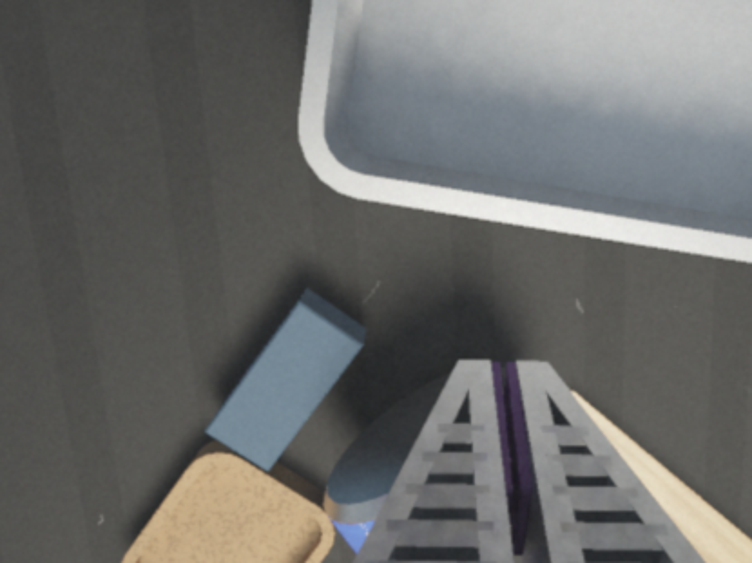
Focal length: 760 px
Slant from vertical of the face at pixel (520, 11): 90 deg
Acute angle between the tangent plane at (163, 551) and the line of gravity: 90 deg
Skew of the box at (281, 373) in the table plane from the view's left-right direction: 54 deg
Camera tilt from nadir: 13 deg
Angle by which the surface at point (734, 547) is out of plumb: 90 deg
